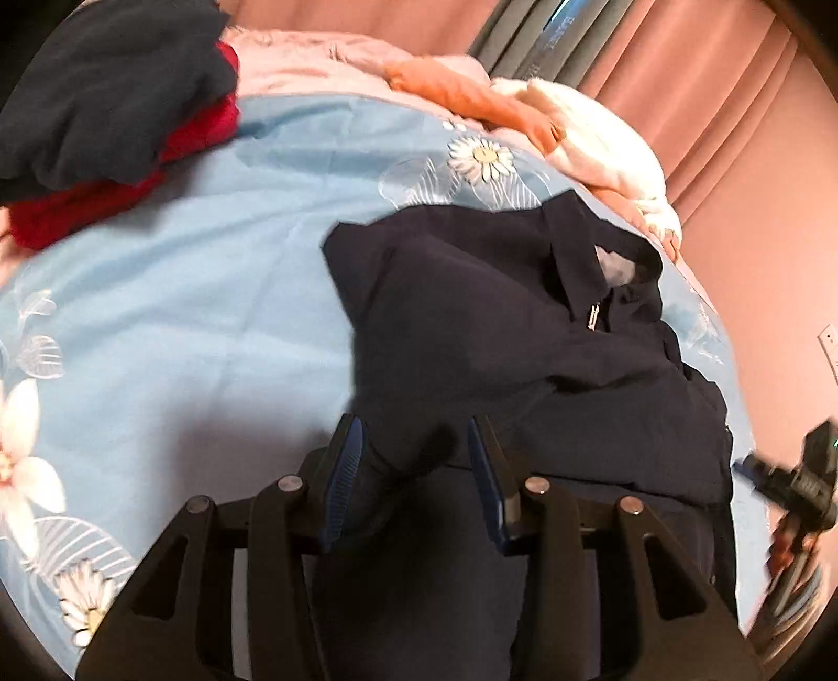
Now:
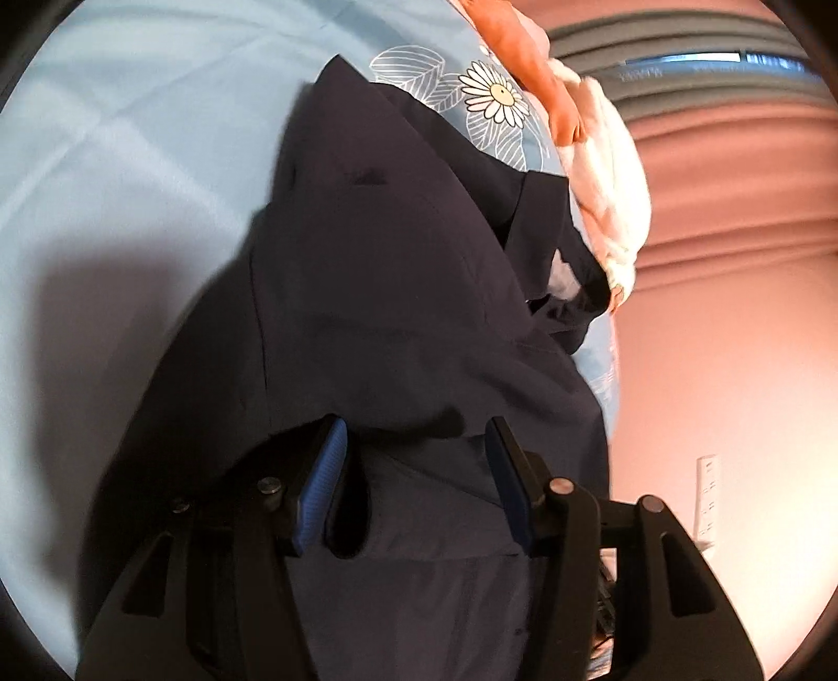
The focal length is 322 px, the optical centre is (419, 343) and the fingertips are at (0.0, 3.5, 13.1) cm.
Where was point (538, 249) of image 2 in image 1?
[583, 258]
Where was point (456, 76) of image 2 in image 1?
[445, 163]
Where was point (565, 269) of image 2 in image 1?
[614, 257]
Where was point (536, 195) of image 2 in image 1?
[558, 218]
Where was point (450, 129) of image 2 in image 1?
[468, 210]
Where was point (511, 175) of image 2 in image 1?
[531, 215]
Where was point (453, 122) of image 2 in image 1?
[467, 202]
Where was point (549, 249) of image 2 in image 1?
[590, 252]
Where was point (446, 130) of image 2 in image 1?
[466, 214]
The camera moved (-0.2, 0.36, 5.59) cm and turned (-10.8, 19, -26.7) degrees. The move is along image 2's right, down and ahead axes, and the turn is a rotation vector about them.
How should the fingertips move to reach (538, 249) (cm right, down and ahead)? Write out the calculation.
In image 1: (583, 258)
Lens distortion: too large to triangulate
Depth by eye ≈ 24.6 cm
Right of the camera ≈ 9.8 cm
Down from the camera ≈ -7.8 cm
Offset = (right, down, depth) - fingertips = (9.8, -7.8, 24.6) - (0.0, 3.5, 13.1) = (9.8, -11.3, 11.5) cm
Between the fingers? no
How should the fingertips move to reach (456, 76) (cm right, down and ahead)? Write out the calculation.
In image 1: (445, 163)
Lens distortion: too large to triangulate
Depth by eye ≈ 19.8 cm
Right of the camera ≈ 3.1 cm
Down from the camera ≈ -22.4 cm
Offset = (right, down, depth) - fingertips = (3.1, -22.4, 19.8) - (0.0, 3.5, 13.1) = (3.1, -25.9, 6.7) cm
Between the fingers? no
